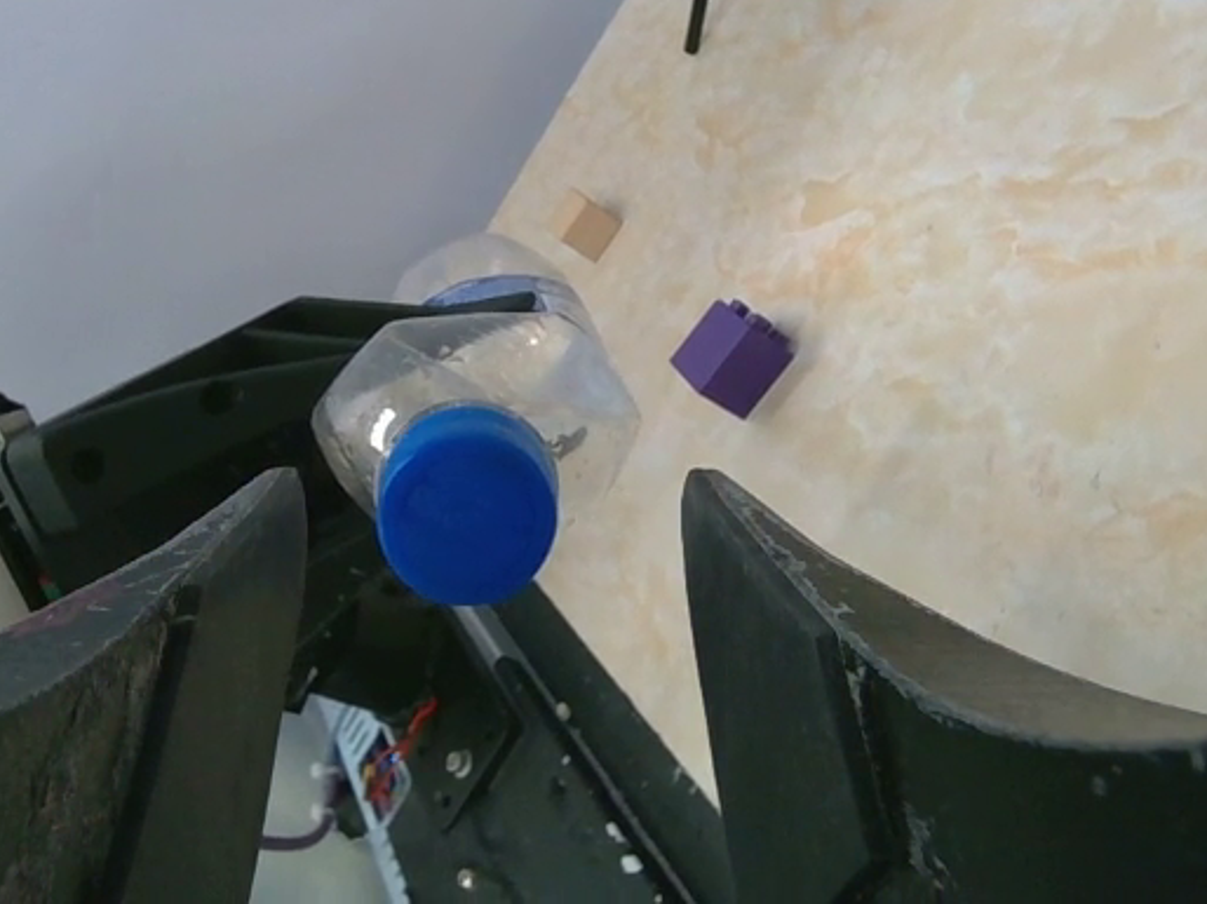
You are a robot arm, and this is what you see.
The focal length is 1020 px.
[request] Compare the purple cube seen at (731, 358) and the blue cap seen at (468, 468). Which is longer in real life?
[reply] purple cube
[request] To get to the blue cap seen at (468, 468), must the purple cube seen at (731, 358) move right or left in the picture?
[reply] left
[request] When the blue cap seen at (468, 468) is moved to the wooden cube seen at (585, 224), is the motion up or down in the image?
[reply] up
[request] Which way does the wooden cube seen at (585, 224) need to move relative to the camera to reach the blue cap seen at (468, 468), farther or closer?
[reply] closer
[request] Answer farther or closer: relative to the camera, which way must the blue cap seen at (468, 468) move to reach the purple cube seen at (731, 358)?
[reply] farther
